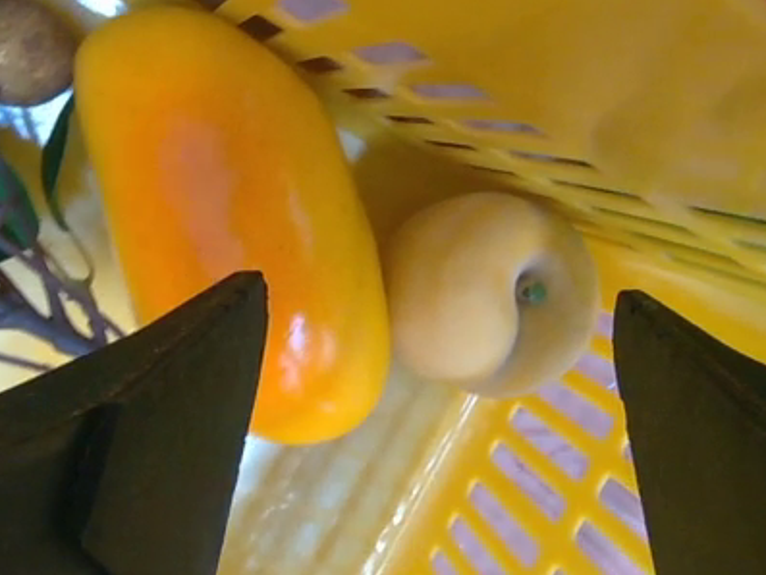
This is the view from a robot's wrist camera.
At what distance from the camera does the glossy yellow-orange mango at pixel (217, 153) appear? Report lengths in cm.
Maybe 17.5cm.
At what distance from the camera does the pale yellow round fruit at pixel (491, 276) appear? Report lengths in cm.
Maybe 20.5cm.
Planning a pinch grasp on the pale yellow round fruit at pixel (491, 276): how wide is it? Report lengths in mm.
That'd be about 61mm.
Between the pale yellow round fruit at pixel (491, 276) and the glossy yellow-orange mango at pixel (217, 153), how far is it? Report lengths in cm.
roughly 7.9cm
